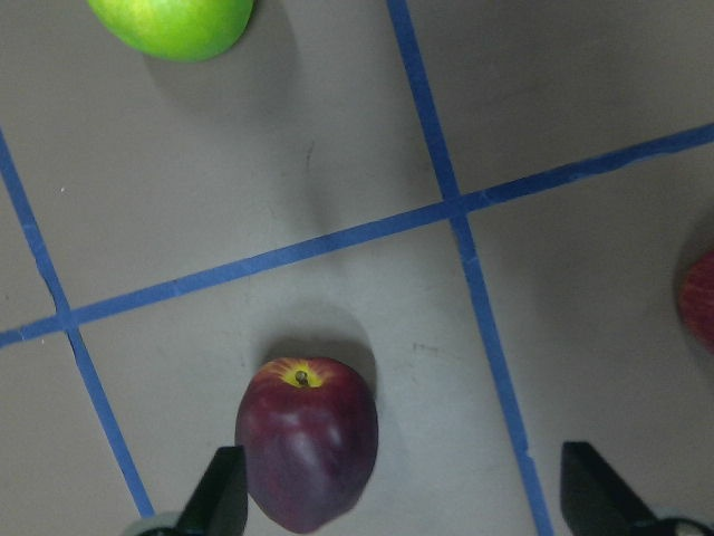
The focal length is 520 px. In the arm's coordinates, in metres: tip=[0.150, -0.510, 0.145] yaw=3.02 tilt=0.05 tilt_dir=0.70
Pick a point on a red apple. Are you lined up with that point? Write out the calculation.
Red apple: pixel (306, 423)
Where the gripper would land: (391, 332)
Gap right in the picture: about -0.041 m
Gap up in the picture: about -0.025 m
Picture right, in the arm's axes = (cos(yaw), sin(yaw)) = (cos(3.02), sin(3.02)) = (-0.993, 0.121)
Picture up, in the arm's axes = (-sin(yaw), cos(yaw)) = (-0.121, -0.993)
Move = gap right * picture right + gap up * picture up = -0.041 * (-0.993, 0.121) + (-0.025) * (-0.121, -0.993) = (0.044, 0.020) m
Target = tip + move = (0.150, -0.510) + (0.044, 0.020) = (0.194, -0.490) m
Length of the move = sqrt(0.044^2 + 0.020^2) = 0.048 m
Lined up (within 0.02 m)? 0.048 >= 0.02, so no
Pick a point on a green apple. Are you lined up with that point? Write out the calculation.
Green apple: pixel (180, 30)
Where the gripper would land: (391, 332)
Gap right in the picture: about -0.090 m
Gap up in the picture: about 0.151 m
Picture right, in the arm's axes = (cos(yaw), sin(yaw)) = (cos(3.02), sin(3.02)) = (-0.993, 0.121)
Picture up, in the arm's axes = (-sin(yaw), cos(yaw)) = (-0.121, -0.993)
Move = gap right * picture right + gap up * picture up = -0.090 * (-0.993, 0.121) + 0.151 * (-0.121, -0.993) = (0.071, -0.161) m
Target = tip + move = (0.150, -0.510) + (0.071, -0.161) = (0.221, -0.671) m
Length of the move = sqrt(0.071^2 + (-0.161)^2) = 0.176 m
Lined up (within 0.02 m)? 0.176 >= 0.02, so no
